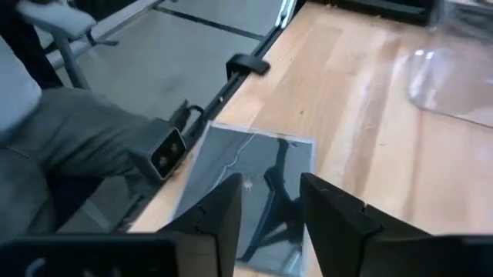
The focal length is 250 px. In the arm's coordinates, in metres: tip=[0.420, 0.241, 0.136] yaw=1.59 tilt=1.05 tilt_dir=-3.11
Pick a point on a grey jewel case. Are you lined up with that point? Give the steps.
Grey jewel case: at (254, 185)
Going straight down, the gripper lands at: (264, 260)
Offset right in the picture ≈ -0.007 m
Offset up in the picture ≈ 0.070 m
Picture right, in the arm's axes = (cos(yaw), sin(yaw)) = (cos(1.59), sin(1.59)) = (-0.019, 1.000)
Picture up, in the arm's axes = (-sin(yaw), cos(yaw)) = (-1.000, -0.019)
Move = offset right × picture right + offset up × picture up = -0.007 × (-0.019, 1.000) + 0.070 × (-1.000, -0.019) = (-0.070, -0.008) m
Target = tip + move = (0.420, 0.241) + (-0.070, -0.008) = (0.350, 0.233) m
Distance to move = √((-0.070)² + (-0.008)²) = 0.070 m
Lined up (within 0.02 m)? 0.070 ≥ 0.02, so no
